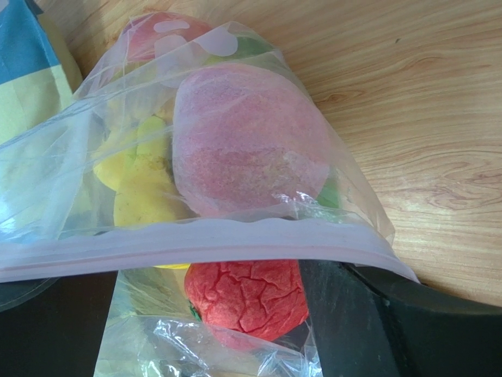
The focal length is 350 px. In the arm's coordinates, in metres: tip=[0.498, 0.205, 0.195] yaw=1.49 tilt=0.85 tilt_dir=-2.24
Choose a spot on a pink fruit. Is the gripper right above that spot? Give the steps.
Pink fruit: pixel (250, 128)
Where the gripper would land: (369, 142)
Gap right in the picture ≈ -0.002 m
Gap up in the picture ≈ 0.040 m
Picture right, in the arm's axes = (cos(yaw), sin(yaw)) = (cos(1.49), sin(1.49)) = (0.081, 0.997)
Picture up, in the arm's axes = (-sin(yaw), cos(yaw)) = (-0.997, 0.081)
Move = gap right × picture right + gap up × picture up = -0.002 × (0.081, 0.997) + 0.040 × (-0.997, 0.081) = (-0.040, 0.001) m
Target = tip + move = (0.498, 0.205) + (-0.040, 0.001) = (0.458, 0.206) m
Length of the move = √((-0.040)² + 0.001²) = 0.040 m
Lined up (within 0.02 m)? 0.040 ≥ 0.02, so no
